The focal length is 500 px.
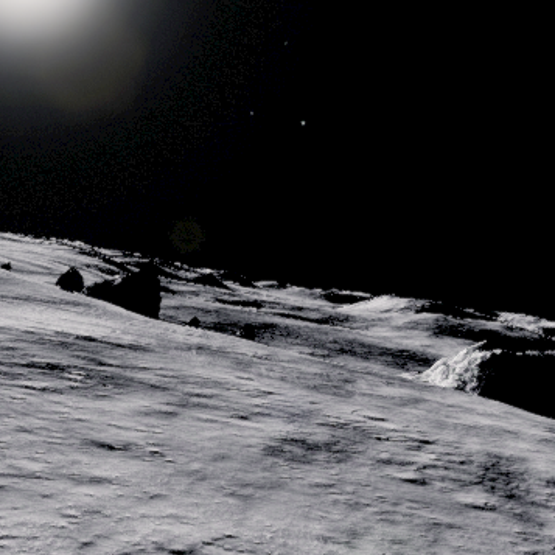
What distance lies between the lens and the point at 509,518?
50.1 feet

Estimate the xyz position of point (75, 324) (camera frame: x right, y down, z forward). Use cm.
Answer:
(-1523, 368, 3577)

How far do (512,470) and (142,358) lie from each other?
758 inches

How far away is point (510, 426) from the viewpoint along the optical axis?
100ft

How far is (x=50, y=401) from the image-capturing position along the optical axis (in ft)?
54.3

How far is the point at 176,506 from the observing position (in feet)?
35.8

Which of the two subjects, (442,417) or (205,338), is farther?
(205,338)

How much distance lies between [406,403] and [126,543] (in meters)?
25.0

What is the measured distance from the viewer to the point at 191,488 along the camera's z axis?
12.1 m

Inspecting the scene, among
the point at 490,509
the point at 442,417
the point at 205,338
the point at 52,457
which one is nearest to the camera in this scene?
the point at 52,457

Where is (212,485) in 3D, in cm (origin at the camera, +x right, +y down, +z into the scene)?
(-174, 553, 1256)

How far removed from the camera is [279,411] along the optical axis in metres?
22.7

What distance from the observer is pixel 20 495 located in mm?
9704

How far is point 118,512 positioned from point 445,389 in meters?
36.7

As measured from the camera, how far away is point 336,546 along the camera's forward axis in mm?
10768

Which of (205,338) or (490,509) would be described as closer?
(490,509)

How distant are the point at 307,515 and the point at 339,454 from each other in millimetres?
6164

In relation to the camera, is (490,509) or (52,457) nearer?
(52,457)

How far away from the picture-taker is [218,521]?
10624 millimetres

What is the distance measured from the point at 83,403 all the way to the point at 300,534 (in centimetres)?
993

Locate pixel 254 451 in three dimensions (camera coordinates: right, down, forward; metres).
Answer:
(-0.83, 5.90, 16.20)

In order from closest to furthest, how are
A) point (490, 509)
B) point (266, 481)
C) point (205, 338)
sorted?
1. point (266, 481)
2. point (490, 509)
3. point (205, 338)

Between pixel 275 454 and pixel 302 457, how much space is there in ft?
3.18
